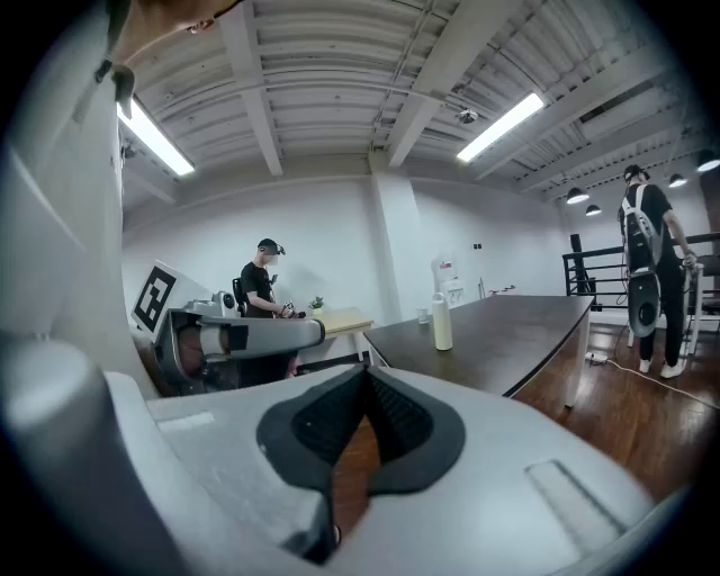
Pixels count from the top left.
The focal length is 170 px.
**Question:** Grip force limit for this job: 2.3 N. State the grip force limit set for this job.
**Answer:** 2.3 N

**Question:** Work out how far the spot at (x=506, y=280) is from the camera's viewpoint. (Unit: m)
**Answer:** 2.70 meters.

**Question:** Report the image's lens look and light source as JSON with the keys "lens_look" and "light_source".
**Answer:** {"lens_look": "fisheye with dark corners", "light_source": "bright ceiling strip lights"}

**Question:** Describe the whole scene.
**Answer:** A wide fisheye view shows a white-walled room with a wooden floor, a beamed ceiling and a dark table with a pale bottle on it. One person in dark clothes is at the left near a small plant, and another stands at the right with a pack on their back. Grey gripper parts with black pads fill the foreground.

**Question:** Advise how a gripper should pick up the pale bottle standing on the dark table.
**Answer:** Grip it gently around the middle of its body and keep it upright while lifting.

